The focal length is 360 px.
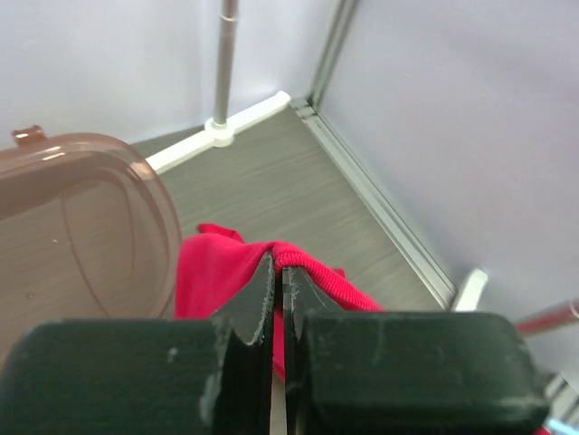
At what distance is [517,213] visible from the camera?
0.557 metres

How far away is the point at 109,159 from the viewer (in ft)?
1.761

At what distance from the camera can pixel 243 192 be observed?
2.143 feet

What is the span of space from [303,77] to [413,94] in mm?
264

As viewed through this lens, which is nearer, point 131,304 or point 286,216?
point 131,304

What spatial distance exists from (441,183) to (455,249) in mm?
135

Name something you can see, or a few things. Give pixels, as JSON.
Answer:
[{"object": "t-shirt", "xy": [213, 272]}]

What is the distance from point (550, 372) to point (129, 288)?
2.335 ft

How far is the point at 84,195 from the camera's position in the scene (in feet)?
1.848

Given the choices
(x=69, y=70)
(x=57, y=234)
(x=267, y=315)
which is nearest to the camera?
(x=267, y=315)

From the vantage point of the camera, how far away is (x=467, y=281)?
2.124ft

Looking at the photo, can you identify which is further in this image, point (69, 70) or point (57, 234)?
point (57, 234)

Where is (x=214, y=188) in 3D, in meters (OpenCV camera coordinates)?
(-0.137, -0.055, 0.645)

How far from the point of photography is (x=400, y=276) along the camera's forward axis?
2.082ft

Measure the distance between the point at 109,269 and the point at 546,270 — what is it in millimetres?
672

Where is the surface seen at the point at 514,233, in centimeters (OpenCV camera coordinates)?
(36.6, 2.3, 57.5)

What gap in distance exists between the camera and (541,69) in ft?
1.504

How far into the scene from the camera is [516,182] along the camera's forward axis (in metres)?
0.541
